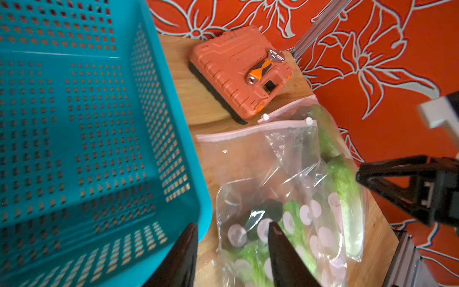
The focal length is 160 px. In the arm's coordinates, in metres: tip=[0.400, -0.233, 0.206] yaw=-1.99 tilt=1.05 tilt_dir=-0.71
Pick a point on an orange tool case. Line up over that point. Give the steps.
Orange tool case: pixel (223, 59)
Going straight down, the gripper lands at: (176, 233)
Gap right in the picture ≈ 0.037 m
Gap up in the picture ≈ 0.317 m
Picture right, in the arm's axes = (cos(yaw), sin(yaw)) = (cos(-1.99), sin(-1.99)) = (-0.407, -0.913)
Picture up, in the arm's axes = (-sin(yaw), cos(yaw)) = (0.913, -0.407)
Move = gap right × picture right + gap up × picture up = 0.037 × (-0.407, -0.913) + 0.317 × (0.913, -0.407) = (0.274, -0.163) m
Target = tip + move = (0.400, -0.233) + (0.274, -0.163) = (0.674, -0.396) m
Length of the move = √(0.274² + (-0.163)²) = 0.319 m
Lined up already (within 0.02 m)? 0.319 ≥ 0.02, so no
